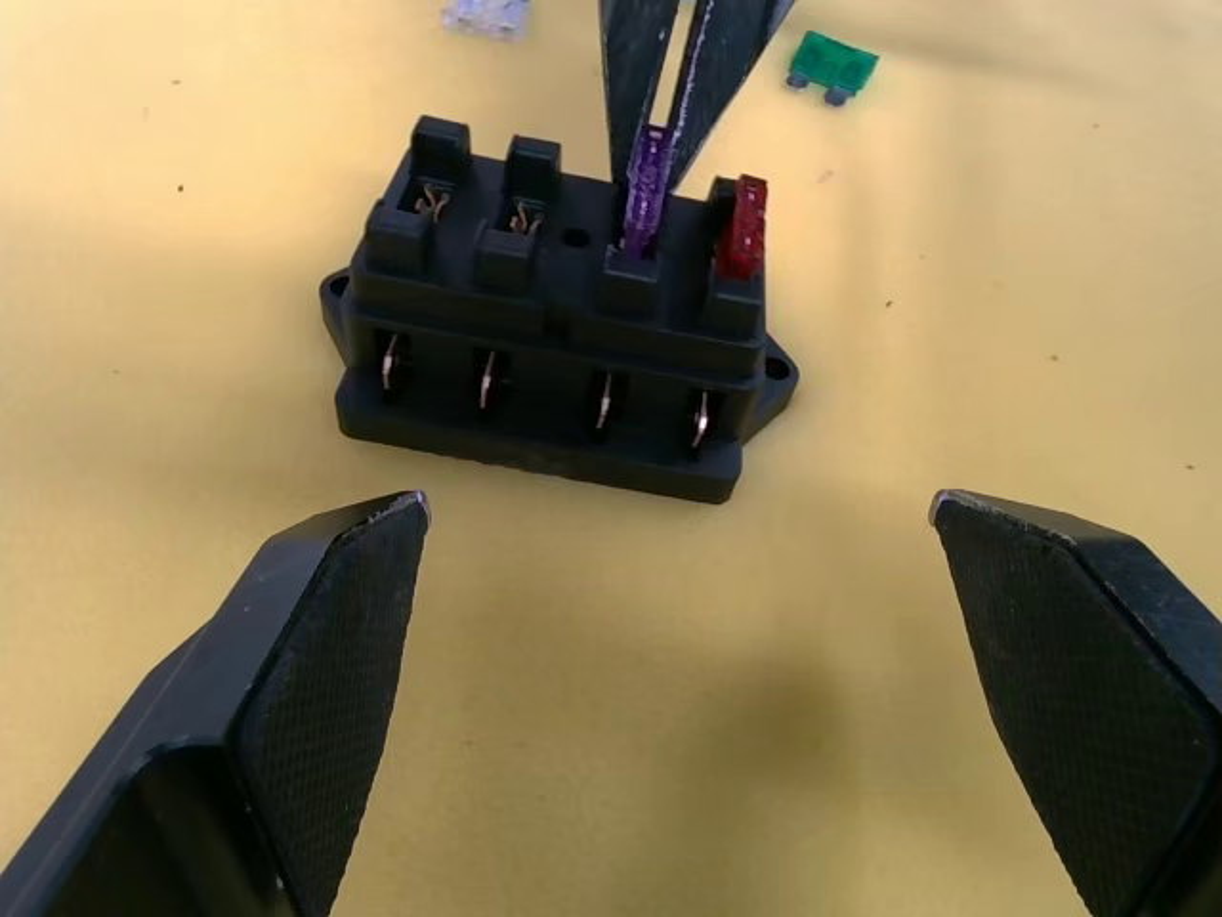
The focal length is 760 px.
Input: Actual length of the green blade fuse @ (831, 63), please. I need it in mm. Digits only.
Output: 19
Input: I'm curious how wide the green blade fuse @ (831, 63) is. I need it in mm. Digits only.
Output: 12
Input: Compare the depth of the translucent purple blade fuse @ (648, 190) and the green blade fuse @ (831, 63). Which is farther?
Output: green blade fuse
